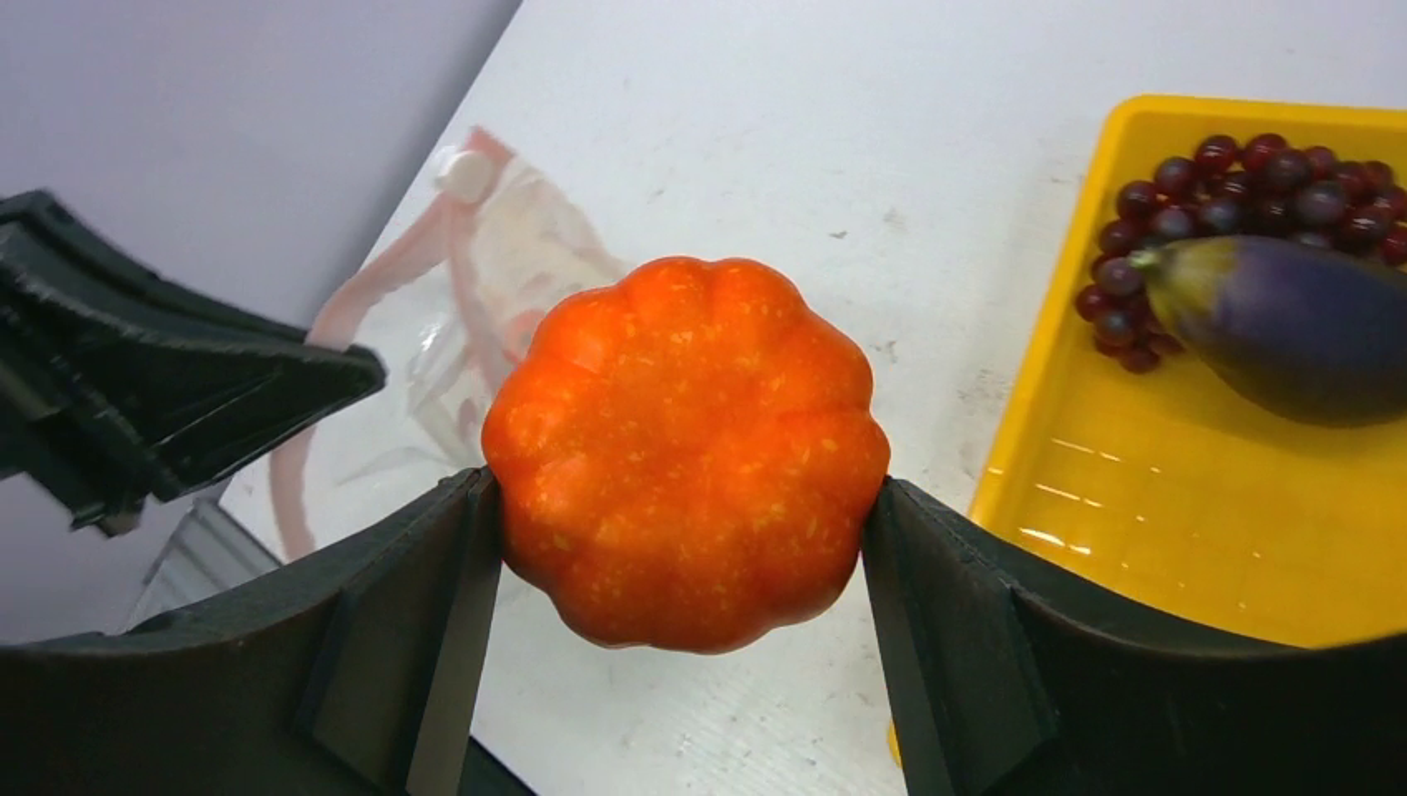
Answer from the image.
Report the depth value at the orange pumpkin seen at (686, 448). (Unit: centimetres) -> Roughly 12.8 centimetres.
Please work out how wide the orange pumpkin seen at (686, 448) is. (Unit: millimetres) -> I'd put it at 70 millimetres.
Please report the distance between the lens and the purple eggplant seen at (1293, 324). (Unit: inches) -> That's 11.4 inches.
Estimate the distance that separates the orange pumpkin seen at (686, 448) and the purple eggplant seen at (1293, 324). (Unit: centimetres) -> Straight line: 29.7 centimetres.
